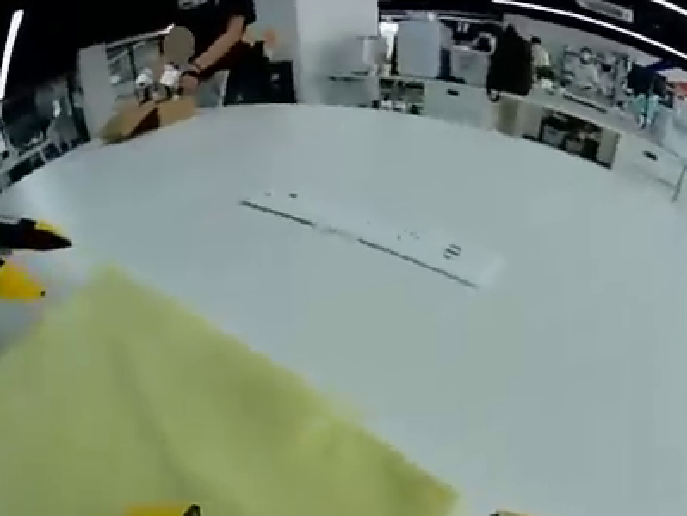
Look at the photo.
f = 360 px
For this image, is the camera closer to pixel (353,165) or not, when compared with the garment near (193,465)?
No.
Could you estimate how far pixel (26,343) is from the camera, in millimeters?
About 231 millimeters.
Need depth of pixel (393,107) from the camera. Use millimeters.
About 2620 millimeters.
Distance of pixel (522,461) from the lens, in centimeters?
About 14.8 centimeters.
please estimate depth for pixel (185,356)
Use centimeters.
About 21.6 centimeters.
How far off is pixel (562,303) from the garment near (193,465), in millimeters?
About 280 millimeters.
